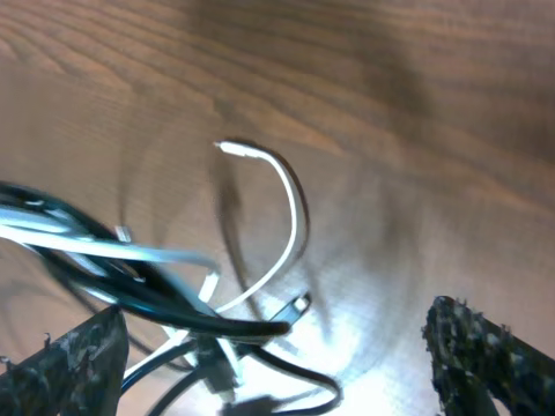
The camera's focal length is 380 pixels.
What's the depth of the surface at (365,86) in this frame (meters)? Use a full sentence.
The camera is separated from the surface at (365,86) by 0.217 meters.
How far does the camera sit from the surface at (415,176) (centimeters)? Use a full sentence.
In this image, the depth of the surface at (415,176) is roughly 20.4 centimeters.
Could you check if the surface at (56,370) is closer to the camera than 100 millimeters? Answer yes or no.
yes
